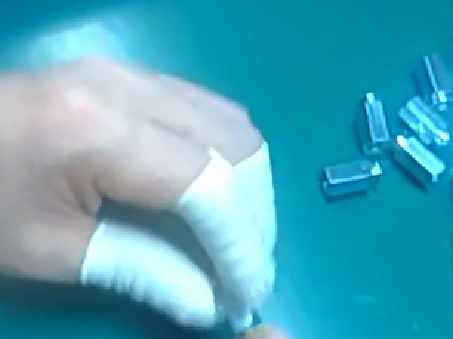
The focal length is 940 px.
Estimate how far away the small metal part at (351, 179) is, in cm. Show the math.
Opposite edges: (320, 187), (382, 171)
Actual span: about 2.5 cm
Span in the image = sqrt((382 - 320)^2 + (187 - 171)^2) = 64 px
Depth = focal length * actual span / span in the image = 940 * 2.5 / 64 = 36.7 cm
